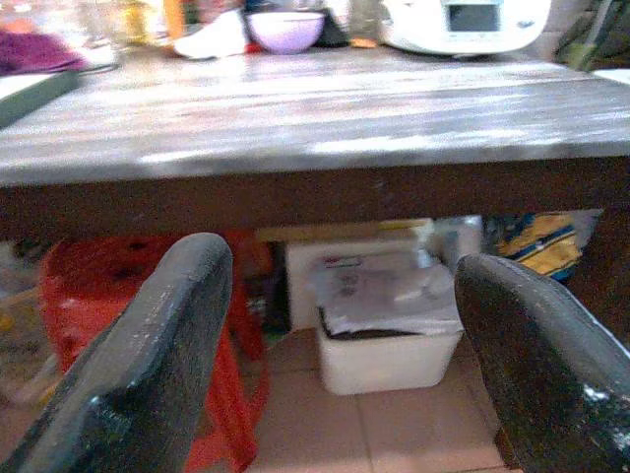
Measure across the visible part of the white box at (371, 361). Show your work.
Physical size ≈ 29.7 cm
Endpoints: (320, 359), (447, 365)
Size in pixels = √((447 − 320)² + (365 − 359)²) = 127 px
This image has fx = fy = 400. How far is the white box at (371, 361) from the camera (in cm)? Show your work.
Depth = focal length × physical size / size in pixels = 400 × 29.7 / 127 = 93.5 cm
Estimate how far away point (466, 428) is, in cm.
89.1
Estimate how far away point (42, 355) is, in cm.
85.9
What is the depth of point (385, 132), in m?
0.381
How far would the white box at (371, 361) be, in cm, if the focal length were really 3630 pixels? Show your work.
Depth = focal length × physical size / size in pixels = 3630 × 29.7 / 127 = 848.9 cm
